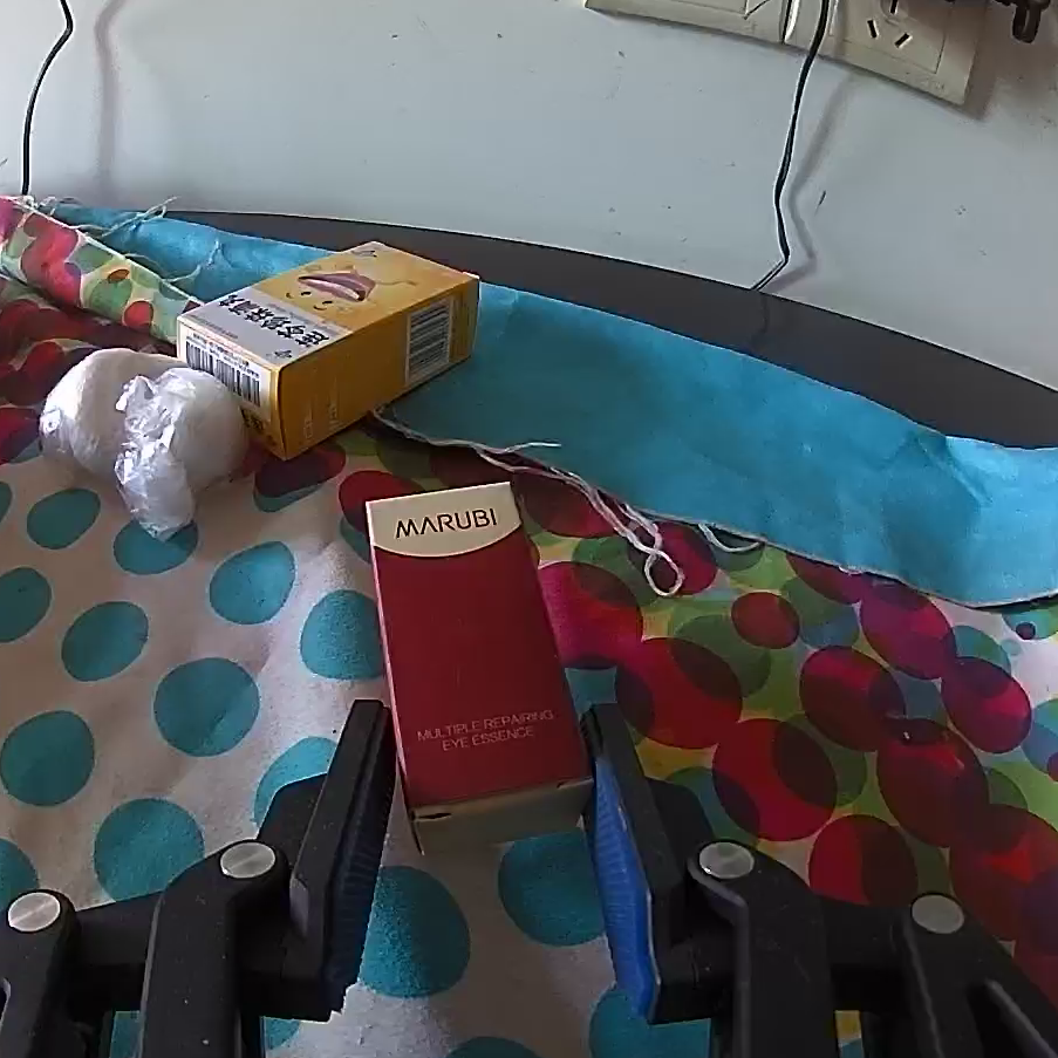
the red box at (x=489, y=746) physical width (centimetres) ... 2.7
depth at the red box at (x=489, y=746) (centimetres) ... 10.3
